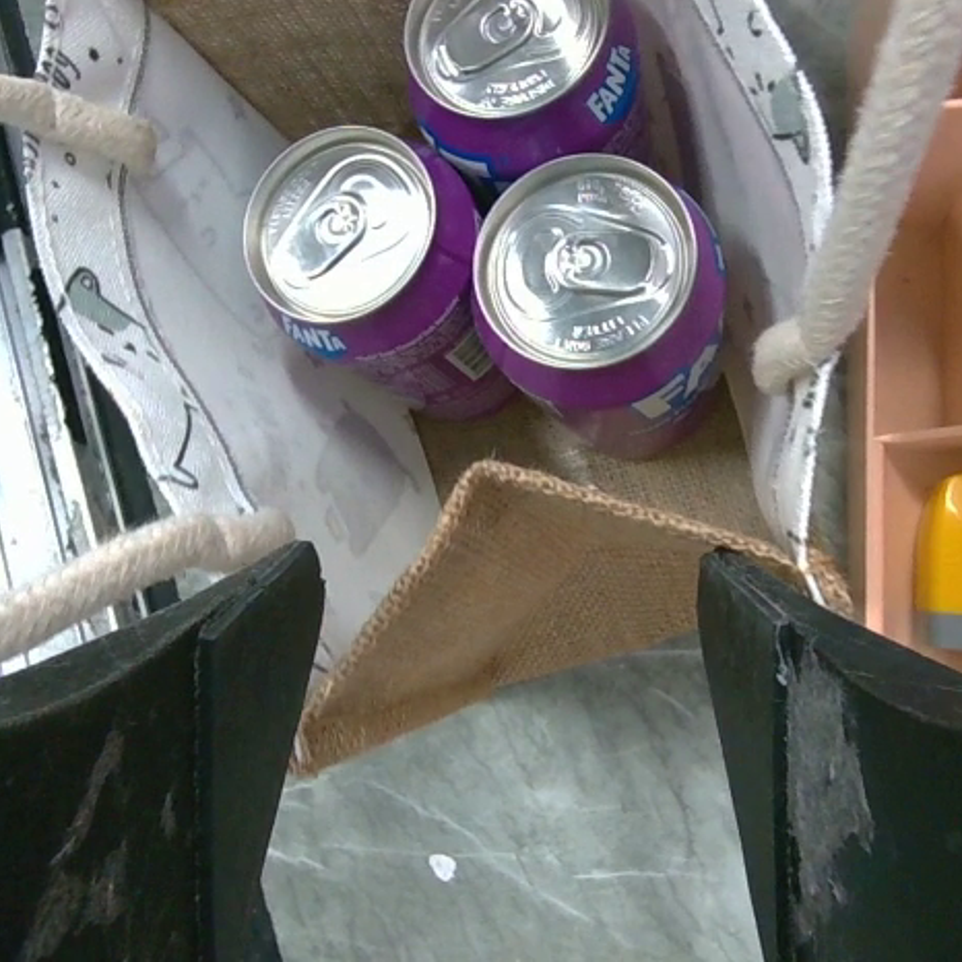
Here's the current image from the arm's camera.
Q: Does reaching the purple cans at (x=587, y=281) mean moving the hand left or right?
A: right
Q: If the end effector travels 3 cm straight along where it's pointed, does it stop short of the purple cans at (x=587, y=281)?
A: yes
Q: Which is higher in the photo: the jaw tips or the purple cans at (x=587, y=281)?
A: the purple cans at (x=587, y=281)
